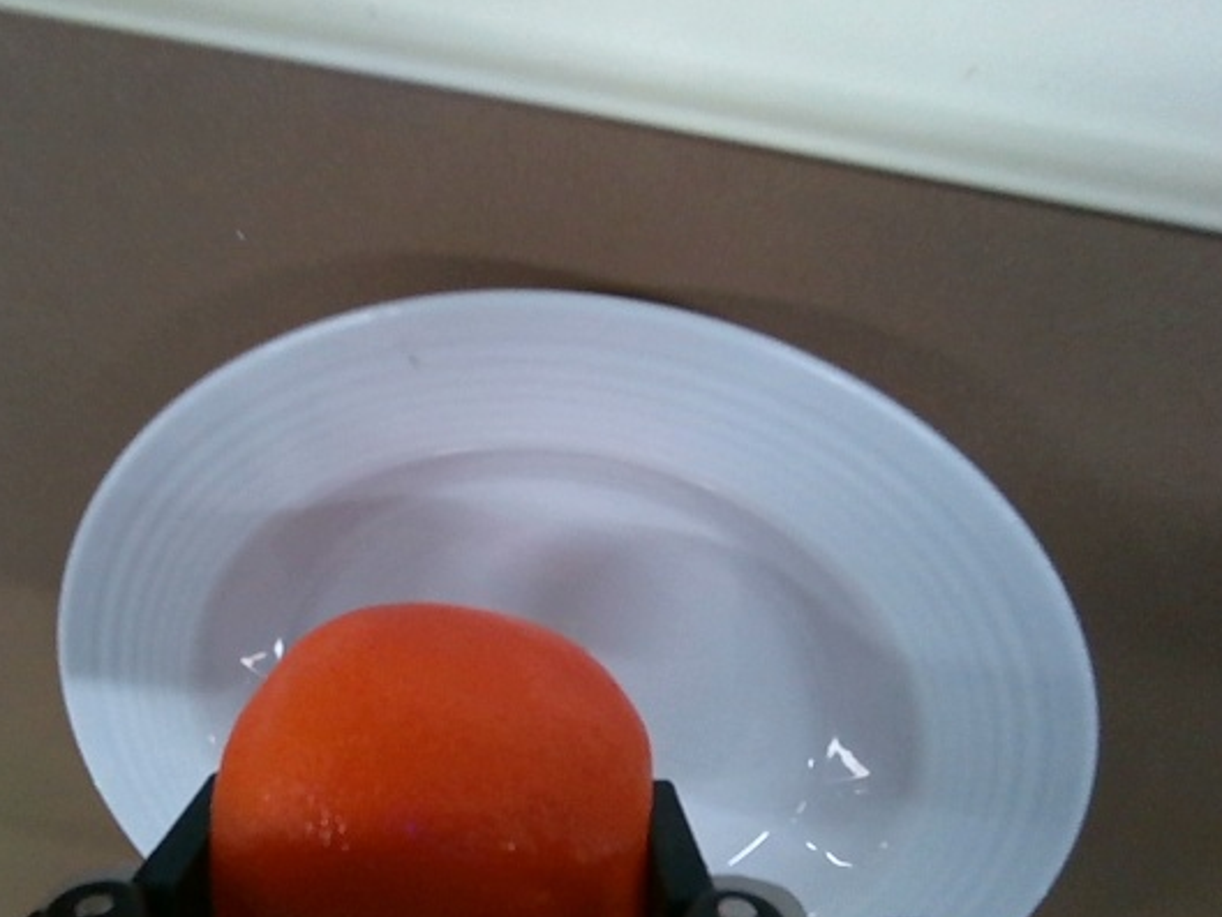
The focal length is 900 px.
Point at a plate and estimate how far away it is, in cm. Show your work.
Position in the image: (837, 627)
Opposite edges: (79, 531), (1088, 671)
Size in pixels = √((1088 - 79)² + (671 - 531)²) = 1019 px
Actual size ≈ 19.6 cm
Distance from the camera = focal length · actual size / size in pixels = 900 · 19.6 / 1019 = 17.3 cm
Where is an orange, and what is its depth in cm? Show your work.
Position in the image: (435, 774)
Opposite edges: (213, 828), (645, 828)
Size in pixels = 645 - 213 = 432 px
Actual size ≈ 6.4 cm
Distance from the camera = focal length · actual size / size in pixels = 900 · 6.4 / 432 = 13.3 cm
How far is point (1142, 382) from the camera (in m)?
0.16
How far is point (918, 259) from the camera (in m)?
0.16
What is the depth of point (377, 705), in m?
0.13
